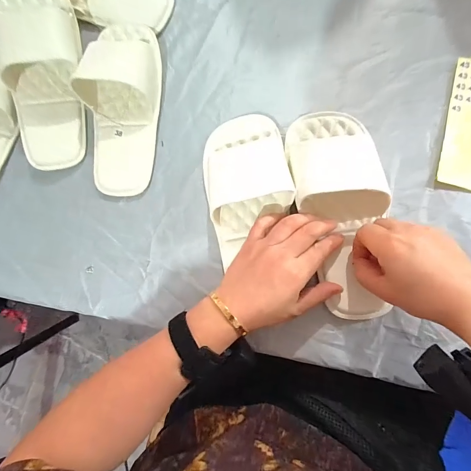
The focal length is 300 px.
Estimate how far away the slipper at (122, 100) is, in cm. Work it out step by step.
Edges: (116, 25), (116, 197)
Real size parallel to the image plane ≈ 22.0 cm
Size in pixels = 197 - 25 = 172 px
Depth = focal length * real size / size in pixels = 300 * 22.0 / 172 = 38.4 cm
